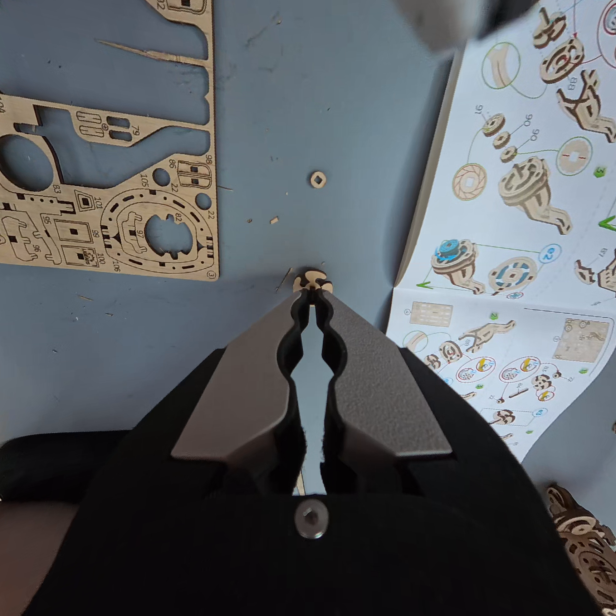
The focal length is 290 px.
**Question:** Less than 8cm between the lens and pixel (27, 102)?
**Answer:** No.

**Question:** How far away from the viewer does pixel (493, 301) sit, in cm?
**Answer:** Pixel (493, 301) sits about 16.4cm away.

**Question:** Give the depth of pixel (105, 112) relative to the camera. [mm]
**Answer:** It's 127mm away.

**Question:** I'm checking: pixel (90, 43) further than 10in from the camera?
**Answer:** No.

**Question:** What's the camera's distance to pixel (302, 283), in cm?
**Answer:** 16.4cm.

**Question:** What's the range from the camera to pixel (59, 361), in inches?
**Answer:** That's 7.5in.

